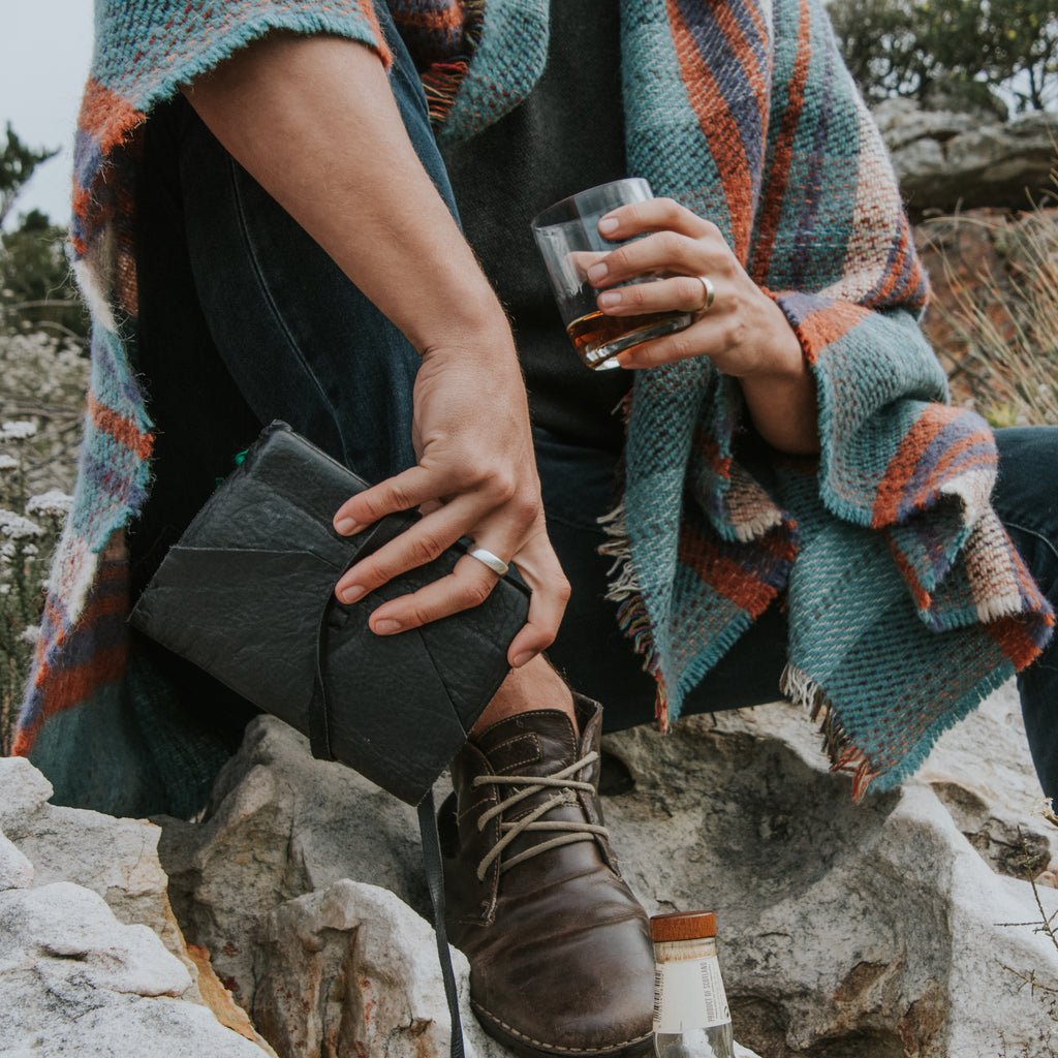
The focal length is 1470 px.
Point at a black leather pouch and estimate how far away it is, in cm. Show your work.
Position in the image: (317, 638)
Edges: (196, 515), (467, 730)
Span in the image = sqrt((467 - 196)^2 + (730 - 515)^2) = 346 px
Actual span: about 17.5 cm
Depth = focal length * actual span / span in the image = 1470 * 17.5 / 346 = 74.3 cm
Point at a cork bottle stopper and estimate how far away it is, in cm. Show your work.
Position in the image: (682, 926)
Edges: (651, 929), (715, 923)
Span in the image = sqrt((715 - 651)^2 + (929 - 923)^2) = 64 px
Actual span: about 3.0 cm
Depth = focal length * actual span / span in the image = 1470 * 3.0 / 64 = 68.9 cm
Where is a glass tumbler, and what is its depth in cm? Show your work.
Position in the image: (572, 266)
Edges: (577, 193), (619, 365)
Span in the image = sqrt((619 - 577)^2 + (365 - 193)^2) = 177 px
Actual span: about 9.9 cm
Depth = focal length * actual span / span in the image = 1470 * 9.9 / 177 = 82.2 cm
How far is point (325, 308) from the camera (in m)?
0.84
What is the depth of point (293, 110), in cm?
73.4
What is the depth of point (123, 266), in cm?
83.9
